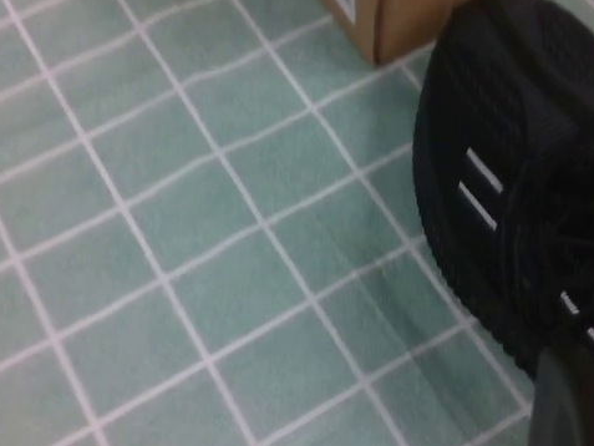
farther from camera: the spot at pixel (320, 336) or the spot at pixel (117, 6)? the spot at pixel (117, 6)
From this vantage point, how far off is the spot at pixel (90, 198)? roughly 0.33 m
Give me the difference in range between the spot at pixel (1, 1) and the spot at pixel (508, 66), the first being farther. roughly 0.09 m
What's the straight distance from the spot at pixel (331, 416) over to the spot at pixel (320, 336)? roughly 0.03 m
How far away does the spot at pixel (331, 416) sit from the point where this was shot? roughly 0.28 m
Checking: how far is the spot at pixel (208, 9) from my camera right now? roughly 0.37 m
